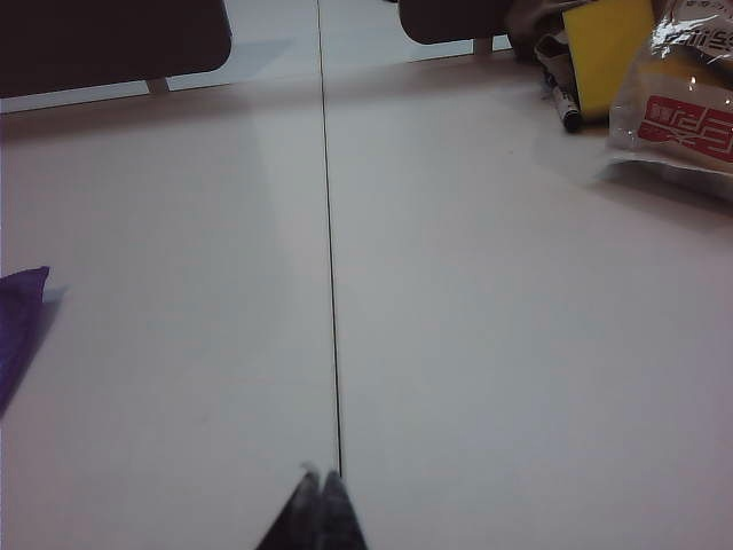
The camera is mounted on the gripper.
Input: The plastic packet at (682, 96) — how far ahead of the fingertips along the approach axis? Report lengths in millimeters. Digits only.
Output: 289
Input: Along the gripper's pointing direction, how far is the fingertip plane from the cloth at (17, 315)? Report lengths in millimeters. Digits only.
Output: 188
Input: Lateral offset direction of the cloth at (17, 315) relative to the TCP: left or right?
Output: left
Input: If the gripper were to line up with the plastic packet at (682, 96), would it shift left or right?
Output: right
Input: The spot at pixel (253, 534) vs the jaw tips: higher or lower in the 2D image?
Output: lower
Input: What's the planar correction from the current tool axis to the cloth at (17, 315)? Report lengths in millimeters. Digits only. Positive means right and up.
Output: -208, -104
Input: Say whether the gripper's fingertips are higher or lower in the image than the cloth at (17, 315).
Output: lower
